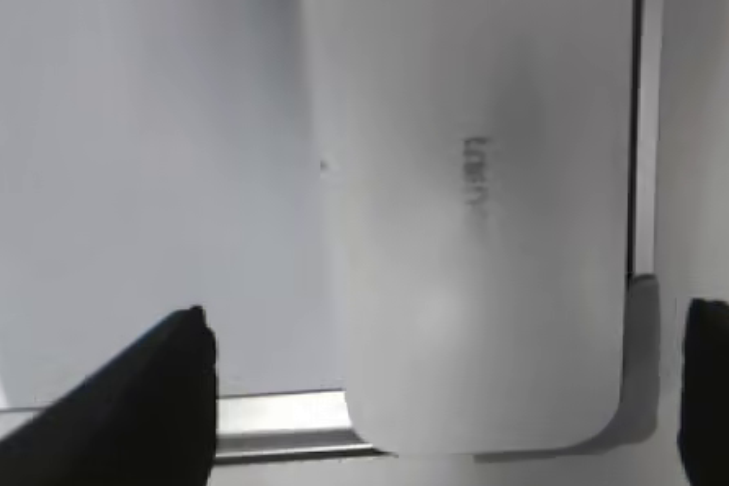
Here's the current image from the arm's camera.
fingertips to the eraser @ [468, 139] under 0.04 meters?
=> no
